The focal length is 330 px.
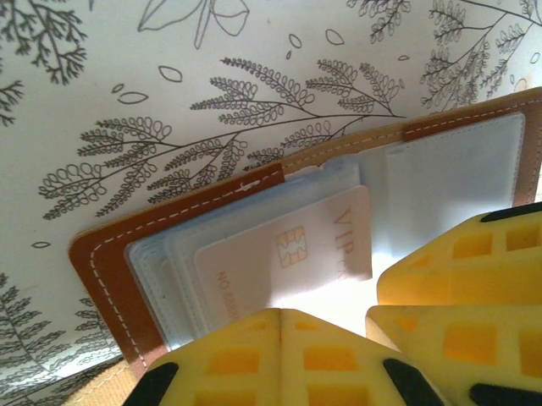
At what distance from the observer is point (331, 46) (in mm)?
94

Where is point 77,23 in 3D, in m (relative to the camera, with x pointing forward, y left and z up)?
(0.065, 0.039, 0.036)

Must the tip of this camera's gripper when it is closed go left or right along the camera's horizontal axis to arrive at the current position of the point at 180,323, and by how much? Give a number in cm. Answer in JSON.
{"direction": "left", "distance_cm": 2.8}

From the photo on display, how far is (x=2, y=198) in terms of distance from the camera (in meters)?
0.07

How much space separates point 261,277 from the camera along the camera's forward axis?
94 millimetres

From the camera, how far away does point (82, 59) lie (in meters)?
0.07

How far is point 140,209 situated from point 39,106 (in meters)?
0.03

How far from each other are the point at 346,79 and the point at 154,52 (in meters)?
0.06

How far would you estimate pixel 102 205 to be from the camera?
0.257 feet

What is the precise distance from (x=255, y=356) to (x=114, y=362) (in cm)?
5.0

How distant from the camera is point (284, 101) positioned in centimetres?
9.3

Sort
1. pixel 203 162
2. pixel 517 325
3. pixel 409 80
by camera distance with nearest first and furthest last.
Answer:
pixel 517 325
pixel 203 162
pixel 409 80

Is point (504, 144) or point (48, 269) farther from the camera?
point (504, 144)

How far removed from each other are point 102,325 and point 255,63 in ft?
0.27

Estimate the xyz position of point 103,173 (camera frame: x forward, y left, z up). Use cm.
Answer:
(7.6, 4.0, 0.7)

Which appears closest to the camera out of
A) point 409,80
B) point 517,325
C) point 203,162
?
point 517,325

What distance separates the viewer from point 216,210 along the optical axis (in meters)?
0.09

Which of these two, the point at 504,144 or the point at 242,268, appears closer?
the point at 242,268

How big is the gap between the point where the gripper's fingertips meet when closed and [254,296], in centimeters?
1.1

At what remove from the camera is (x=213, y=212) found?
0.09 m

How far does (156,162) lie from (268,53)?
0.133ft

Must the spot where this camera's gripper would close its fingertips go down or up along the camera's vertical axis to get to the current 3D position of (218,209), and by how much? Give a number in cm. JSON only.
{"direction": "up", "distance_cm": 3.3}

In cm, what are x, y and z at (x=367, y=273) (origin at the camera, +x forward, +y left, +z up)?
(11.3, -3.2, -2.4)

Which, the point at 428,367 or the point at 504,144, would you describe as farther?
the point at 504,144

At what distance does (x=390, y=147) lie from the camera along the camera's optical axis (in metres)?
0.11

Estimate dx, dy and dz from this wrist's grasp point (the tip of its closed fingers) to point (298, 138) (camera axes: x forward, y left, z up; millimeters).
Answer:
(5, -6, 54)

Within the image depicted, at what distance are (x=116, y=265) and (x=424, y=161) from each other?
10.1 centimetres
